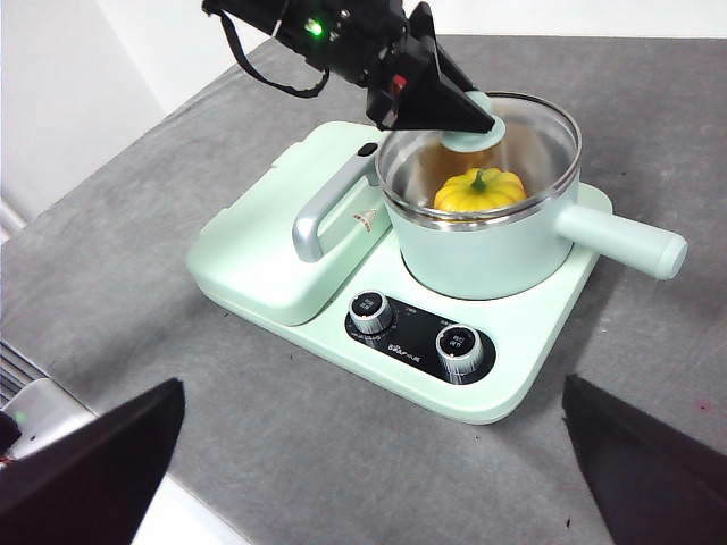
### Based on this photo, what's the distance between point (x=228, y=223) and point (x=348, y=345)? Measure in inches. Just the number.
7.9

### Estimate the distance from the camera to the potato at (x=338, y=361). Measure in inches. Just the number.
potato not visible

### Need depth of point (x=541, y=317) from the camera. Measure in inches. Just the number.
15.5

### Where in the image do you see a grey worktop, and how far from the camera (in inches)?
(x=285, y=455), 17.1 inches

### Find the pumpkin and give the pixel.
(x=478, y=190)

